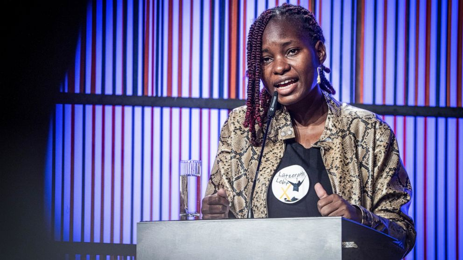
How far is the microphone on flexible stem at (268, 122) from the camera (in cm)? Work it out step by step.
Edges: (276, 91), (247, 217)
Actual size ≈ 31.5 cm
Apparent size = √((276 − 247)² + (217 − 91)²) = 129 px
Focal length ≈ 2100 px
Distance = focal length × actual size / apparent size = 2100 × 31.5 / 129 = 512.8 cm
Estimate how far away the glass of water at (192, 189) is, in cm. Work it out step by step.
Edges: (190, 159), (190, 219)
Actual size ≈ 14.7 cm
Apparent size = 219 − 159 = 60 px
Distance = focal length × actual size / apparent size = 2100 × 14.7 / 60 = 514.5 cm
